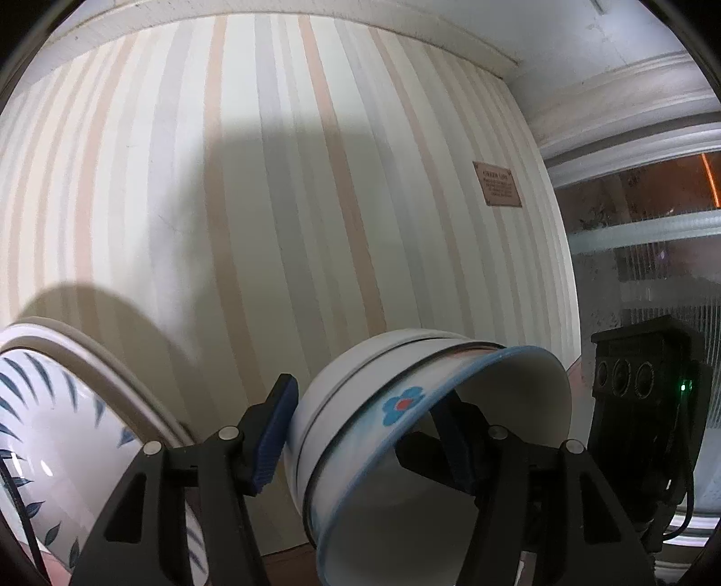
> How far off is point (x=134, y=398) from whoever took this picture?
12.1 cm.
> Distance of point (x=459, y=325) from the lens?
23.5 cm.
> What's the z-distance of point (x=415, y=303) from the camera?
21.5 cm.
